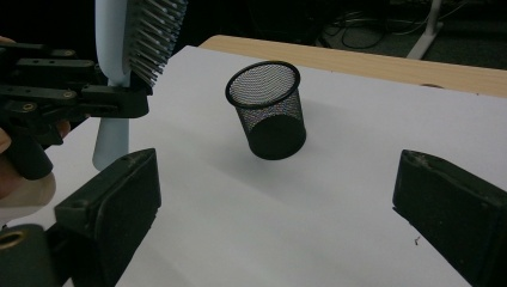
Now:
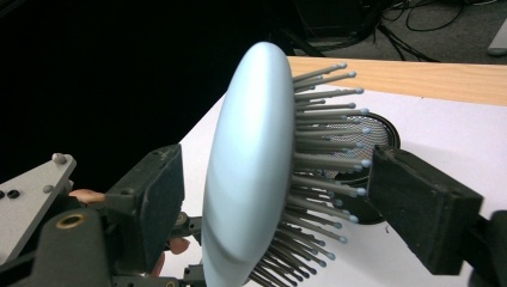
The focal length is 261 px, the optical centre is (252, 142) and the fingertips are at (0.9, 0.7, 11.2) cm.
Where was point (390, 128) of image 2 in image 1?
[297, 74]
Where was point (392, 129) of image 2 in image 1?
[298, 75]
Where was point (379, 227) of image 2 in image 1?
[288, 162]
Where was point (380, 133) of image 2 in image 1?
[289, 77]
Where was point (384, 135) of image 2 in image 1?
[291, 78]
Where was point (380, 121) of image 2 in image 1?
[289, 68]
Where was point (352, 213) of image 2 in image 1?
[251, 143]
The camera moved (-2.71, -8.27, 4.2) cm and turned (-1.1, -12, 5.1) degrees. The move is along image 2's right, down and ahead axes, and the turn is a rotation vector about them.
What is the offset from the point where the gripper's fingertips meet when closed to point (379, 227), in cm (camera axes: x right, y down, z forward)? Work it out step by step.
In image 1: (288, 162)
Lens distortion: small
Corrected for the turn = (288, 162) rotated by (1.1, 12, -5.1) degrees = (348, 152)
Parallax in y = 152 - 227 = -75 px
Pixels from centre = 152 - 142 = 10 px
Depth = (focal length * move down - pixels from centre * move ahead) / parallax = (261 * (-8.27) - 10 * 4.2) / (-75) = (-2158.47 - 42) / (-75) = -2200.47 / (-75) = 29.3 cm
Right of the camera ~ 14.4 cm
Down from the camera ~ 9.6 cm
Offset = (right, down, depth) - fingertips = (14.4, 9.6, 29.3) - (0.9, 0.7, 11.2) = (13.5, 8.9, 18.1) cm
Would the fingertips close on that exact spot? no
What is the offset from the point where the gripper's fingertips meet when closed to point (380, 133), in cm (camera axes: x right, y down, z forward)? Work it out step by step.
In image 1: (289, 77)
Lens distortion: small
Corrected for the turn = (289, 77) rotated by (1.1, 12, -5.1) degrees = (341, 62)
Parallax in y = 62 - 133 = -71 px
Pixels from centre = 62 - 142 = -80 px
Depth = (focal length * move down - pixels from centre * move ahead) / parallax = (261 * (-8.27) - (-80) * 4.2) / (-71) = (-2158.47 - (-336)) / (-71) = -1822.47 / (-71) = 25.7 cm
Right of the camera = (x - centre x) * depth / focal length = (380 - 252) * 25.7 / 261 = 12.6 cm
Down from the camera = (y - centre y) * depth / focal length = (133 - 142) * 25.7 / 261 = -0.9 cm
Offset = (right, down, depth) - fingertips = (12.6, -0.9, 25.7) - (0.9, 0.7, 11.2) = (11.7, -1.6, 14.5) cm
Would the fingertips close on that exact spot? no
